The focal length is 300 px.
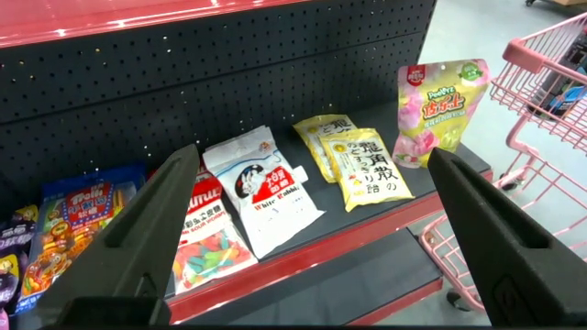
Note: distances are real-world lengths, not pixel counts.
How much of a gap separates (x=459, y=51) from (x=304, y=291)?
225.5 centimetres

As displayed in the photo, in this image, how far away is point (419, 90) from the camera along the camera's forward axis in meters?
0.53

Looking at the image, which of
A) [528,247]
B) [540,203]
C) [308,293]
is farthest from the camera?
[540,203]

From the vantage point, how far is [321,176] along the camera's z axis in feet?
1.96

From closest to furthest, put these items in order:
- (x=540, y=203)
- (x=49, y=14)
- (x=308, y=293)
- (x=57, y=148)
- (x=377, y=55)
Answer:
1. (x=49, y=14)
2. (x=57, y=148)
3. (x=377, y=55)
4. (x=308, y=293)
5. (x=540, y=203)

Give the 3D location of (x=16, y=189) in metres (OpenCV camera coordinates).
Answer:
(-0.494, 0.033, 0.536)

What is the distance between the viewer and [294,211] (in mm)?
517

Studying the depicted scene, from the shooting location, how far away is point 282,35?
0.55 m

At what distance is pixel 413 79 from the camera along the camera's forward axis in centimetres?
52.7

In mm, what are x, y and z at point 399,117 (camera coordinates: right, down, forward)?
(202, -98, 557)

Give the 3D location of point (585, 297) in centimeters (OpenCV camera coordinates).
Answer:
(6.4, 2.8, 6.5)

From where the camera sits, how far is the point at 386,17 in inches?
24.23

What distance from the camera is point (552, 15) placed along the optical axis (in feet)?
9.09

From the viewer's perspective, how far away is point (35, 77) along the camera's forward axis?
1.457ft

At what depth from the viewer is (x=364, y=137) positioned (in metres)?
0.64

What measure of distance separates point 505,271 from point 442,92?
0.53 m

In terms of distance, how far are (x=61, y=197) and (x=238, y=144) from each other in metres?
0.33

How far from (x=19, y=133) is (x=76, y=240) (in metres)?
0.20

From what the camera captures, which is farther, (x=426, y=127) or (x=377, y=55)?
(x=377, y=55)

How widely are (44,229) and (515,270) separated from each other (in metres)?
0.63

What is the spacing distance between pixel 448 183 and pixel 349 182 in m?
0.45

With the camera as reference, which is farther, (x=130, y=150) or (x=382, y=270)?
(x=382, y=270)

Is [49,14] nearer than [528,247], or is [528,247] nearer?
[528,247]
